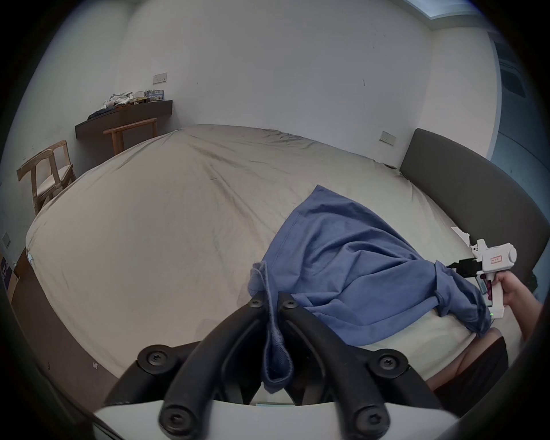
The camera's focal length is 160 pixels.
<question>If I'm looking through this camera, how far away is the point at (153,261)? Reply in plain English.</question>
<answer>The distance between the lens and the point at (153,261) is 200 mm.</answer>
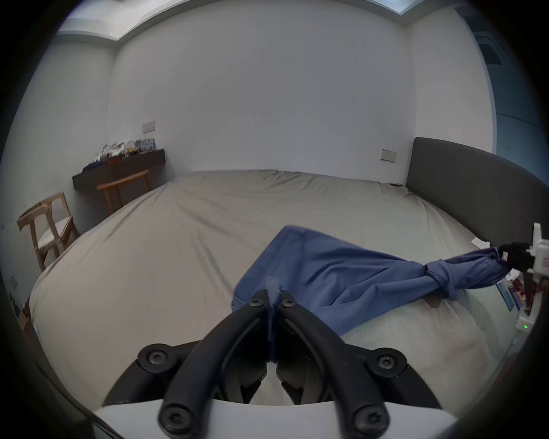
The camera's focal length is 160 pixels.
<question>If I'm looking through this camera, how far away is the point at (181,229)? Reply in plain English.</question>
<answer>The distance between the lens and the point at (181,229) is 458 mm.</answer>
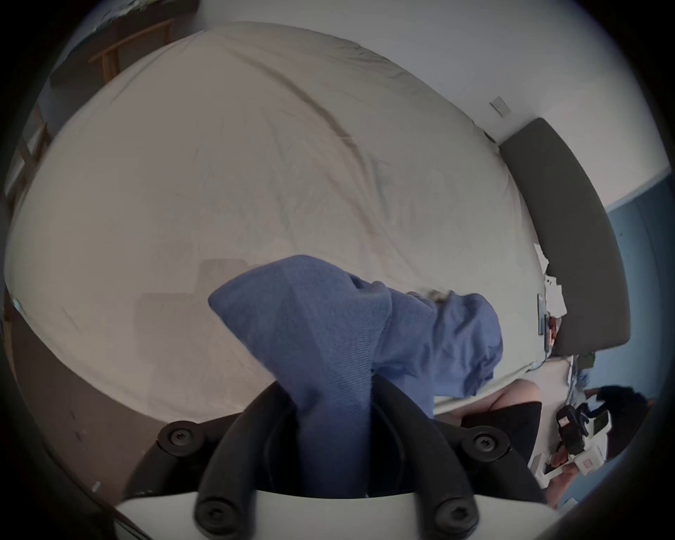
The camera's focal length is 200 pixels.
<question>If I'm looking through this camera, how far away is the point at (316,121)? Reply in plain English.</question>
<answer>The distance between the lens and the point at (316,121) is 292 mm.</answer>
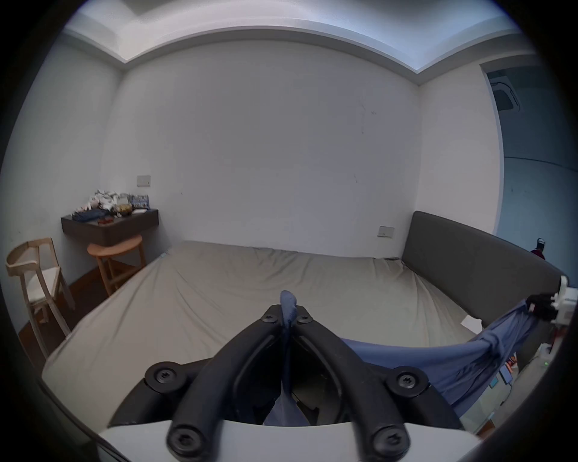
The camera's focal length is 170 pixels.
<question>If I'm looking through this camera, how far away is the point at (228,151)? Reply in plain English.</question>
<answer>The distance between the lens and the point at (228,151) is 1130 mm.</answer>
